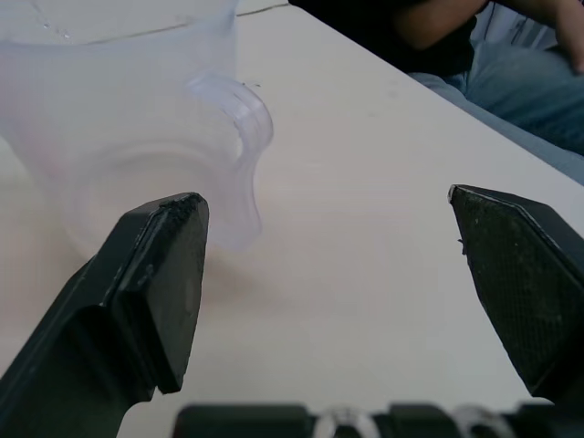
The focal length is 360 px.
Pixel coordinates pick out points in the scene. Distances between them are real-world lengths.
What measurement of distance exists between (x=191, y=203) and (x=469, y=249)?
7.0cm

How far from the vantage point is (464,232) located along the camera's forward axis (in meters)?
0.094

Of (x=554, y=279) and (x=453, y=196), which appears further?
(x=453, y=196)

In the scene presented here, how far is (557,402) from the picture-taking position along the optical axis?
6.0 centimetres

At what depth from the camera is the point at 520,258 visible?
2.69 inches

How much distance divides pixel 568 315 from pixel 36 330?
86mm

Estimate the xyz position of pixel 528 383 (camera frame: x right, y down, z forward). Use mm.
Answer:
(45, 32, 67)

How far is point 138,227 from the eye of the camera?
0.069 meters

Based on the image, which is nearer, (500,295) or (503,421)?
(503,421)

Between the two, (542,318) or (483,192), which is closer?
(542,318)

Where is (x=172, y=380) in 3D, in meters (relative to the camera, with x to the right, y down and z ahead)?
(-0.023, 0.031, 0.068)

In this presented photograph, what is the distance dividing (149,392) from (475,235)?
0.079 meters

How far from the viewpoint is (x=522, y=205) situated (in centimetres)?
7.4

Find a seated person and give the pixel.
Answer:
(511, 82)

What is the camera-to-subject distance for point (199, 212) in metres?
0.091

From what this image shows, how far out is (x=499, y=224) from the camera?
0.077m

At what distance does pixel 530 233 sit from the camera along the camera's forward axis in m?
0.067
